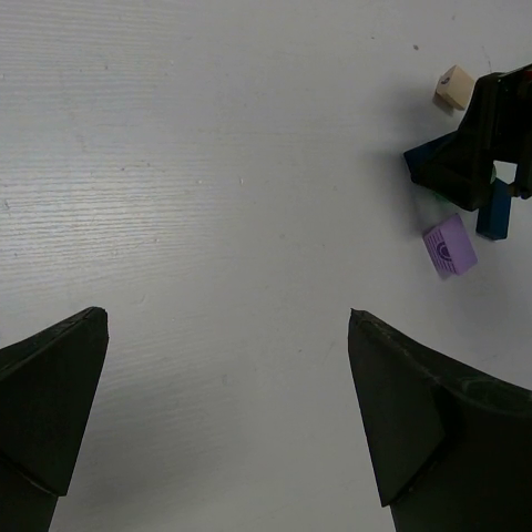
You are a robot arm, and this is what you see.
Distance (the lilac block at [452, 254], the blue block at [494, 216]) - 89 millimeters
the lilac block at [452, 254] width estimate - 38 millimeters
